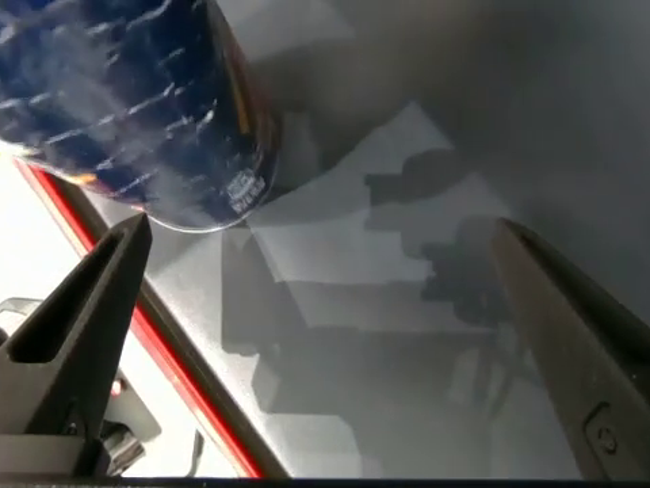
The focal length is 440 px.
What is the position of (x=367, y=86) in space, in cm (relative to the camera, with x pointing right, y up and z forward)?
(2.0, 7.5, 21.1)

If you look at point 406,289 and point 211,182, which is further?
point 406,289

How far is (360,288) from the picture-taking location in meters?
0.197

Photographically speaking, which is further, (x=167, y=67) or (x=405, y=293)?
(x=405, y=293)

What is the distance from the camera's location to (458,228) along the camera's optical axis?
20.4 cm

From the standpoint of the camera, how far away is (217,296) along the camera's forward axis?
19.4 cm

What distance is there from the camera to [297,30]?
21.3cm

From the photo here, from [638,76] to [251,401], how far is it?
0.233 m

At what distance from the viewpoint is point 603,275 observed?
0.673ft

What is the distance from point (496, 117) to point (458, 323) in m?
0.098

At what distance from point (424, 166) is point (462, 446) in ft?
0.403

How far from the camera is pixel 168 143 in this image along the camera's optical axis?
0.094 m

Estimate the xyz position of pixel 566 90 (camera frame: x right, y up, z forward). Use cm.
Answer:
(11.3, 7.3, 21.6)

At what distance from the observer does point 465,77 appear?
21.4 centimetres

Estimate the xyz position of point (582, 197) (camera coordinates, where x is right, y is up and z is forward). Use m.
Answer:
(0.117, 0.021, 0.210)

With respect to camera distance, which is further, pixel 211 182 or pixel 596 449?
pixel 211 182

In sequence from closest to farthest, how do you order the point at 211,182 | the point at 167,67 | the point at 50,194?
the point at 167,67 → the point at 211,182 → the point at 50,194

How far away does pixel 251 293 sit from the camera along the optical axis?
0.194 metres

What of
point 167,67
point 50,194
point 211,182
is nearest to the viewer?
point 167,67

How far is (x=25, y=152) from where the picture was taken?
0.251 feet

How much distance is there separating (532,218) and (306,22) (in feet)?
0.463

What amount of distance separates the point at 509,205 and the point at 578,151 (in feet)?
0.139

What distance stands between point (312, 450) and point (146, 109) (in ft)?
0.519
